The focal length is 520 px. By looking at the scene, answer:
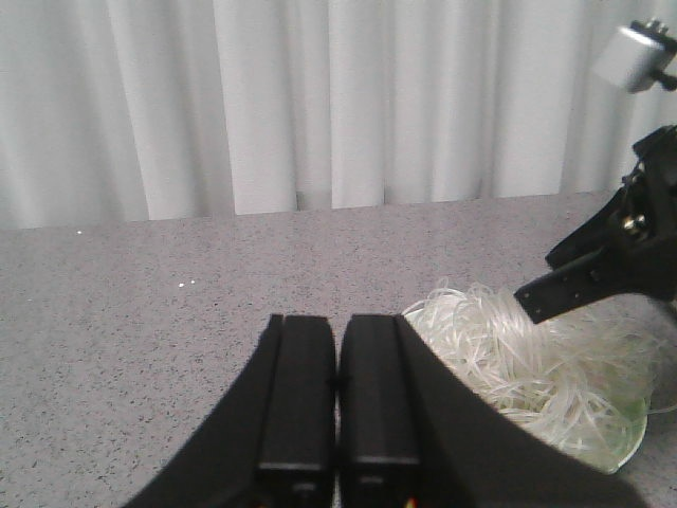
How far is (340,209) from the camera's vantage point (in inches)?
27.60

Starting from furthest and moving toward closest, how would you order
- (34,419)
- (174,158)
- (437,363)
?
(174,158) → (34,419) → (437,363)

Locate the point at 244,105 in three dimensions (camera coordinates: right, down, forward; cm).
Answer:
(-11.7, -15.5, 64.4)

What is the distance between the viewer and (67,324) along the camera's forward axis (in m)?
0.48

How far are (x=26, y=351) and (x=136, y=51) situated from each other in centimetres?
35.2

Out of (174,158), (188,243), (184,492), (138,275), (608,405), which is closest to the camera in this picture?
(184,492)

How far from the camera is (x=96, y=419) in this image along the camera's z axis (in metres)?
0.37

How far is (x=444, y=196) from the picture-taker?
0.72m

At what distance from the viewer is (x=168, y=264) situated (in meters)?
0.58

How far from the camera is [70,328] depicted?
473mm

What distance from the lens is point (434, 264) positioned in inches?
21.71

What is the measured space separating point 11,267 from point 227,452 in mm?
631

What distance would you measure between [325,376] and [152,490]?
3.6cm

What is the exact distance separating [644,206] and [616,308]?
10.20 inches

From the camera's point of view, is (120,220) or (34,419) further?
(120,220)

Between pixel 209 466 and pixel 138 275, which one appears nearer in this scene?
pixel 209 466

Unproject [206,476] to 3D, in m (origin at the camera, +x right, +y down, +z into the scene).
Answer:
(-0.016, 0.030, 0.064)

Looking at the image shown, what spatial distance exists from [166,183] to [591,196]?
22.32 inches

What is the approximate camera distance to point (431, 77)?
66.0 cm

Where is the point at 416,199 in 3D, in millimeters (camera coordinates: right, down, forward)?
(109, -44, 736)

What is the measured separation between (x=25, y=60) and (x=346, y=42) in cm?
38.0

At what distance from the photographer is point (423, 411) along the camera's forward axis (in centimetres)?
7.8

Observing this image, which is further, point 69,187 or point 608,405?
point 69,187
